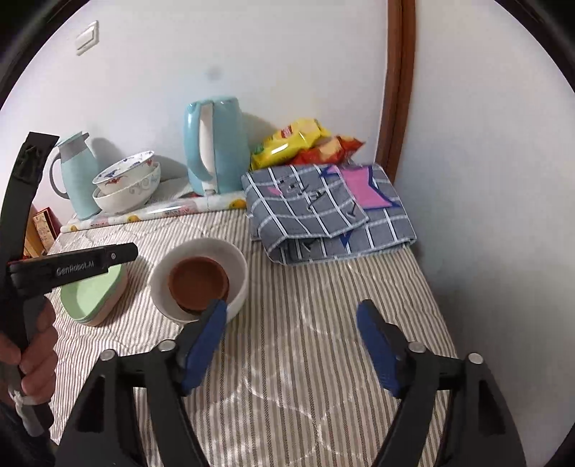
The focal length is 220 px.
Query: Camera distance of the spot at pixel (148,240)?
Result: 0.361 metres
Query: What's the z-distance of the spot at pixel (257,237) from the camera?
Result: 0.347 metres
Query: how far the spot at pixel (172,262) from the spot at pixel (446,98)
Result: 0.555 metres
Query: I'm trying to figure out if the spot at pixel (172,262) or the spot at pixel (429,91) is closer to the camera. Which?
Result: the spot at pixel (172,262)
